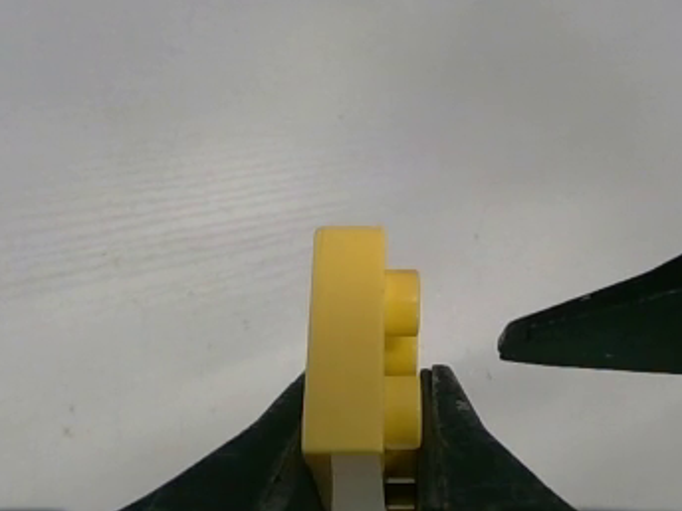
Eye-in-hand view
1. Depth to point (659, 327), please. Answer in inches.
7.1
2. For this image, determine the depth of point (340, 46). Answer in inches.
13.5
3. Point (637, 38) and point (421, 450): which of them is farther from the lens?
point (637, 38)
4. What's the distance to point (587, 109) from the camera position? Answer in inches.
17.0
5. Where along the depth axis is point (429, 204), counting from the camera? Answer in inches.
14.2
